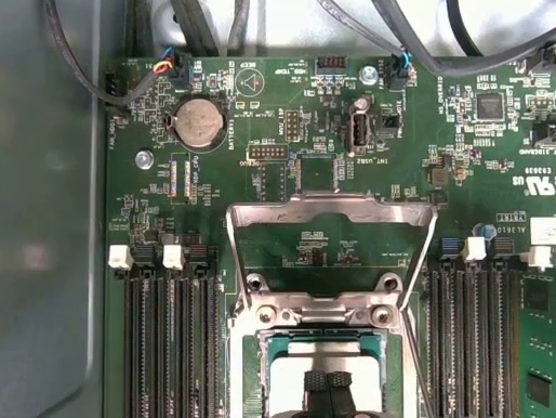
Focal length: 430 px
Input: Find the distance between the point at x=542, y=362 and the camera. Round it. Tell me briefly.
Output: The point at x=542, y=362 appears at a camera distance of 15cm.
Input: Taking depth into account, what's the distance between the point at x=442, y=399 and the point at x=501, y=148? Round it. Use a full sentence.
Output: The segment joining the point at x=442, y=399 and the point at x=501, y=148 has a length of 11cm.
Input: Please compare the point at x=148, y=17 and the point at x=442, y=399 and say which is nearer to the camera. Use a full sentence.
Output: Comparing how far the point at x=148, y=17 and the point at x=442, y=399 are from the camera, the nearer is the point at x=442, y=399.
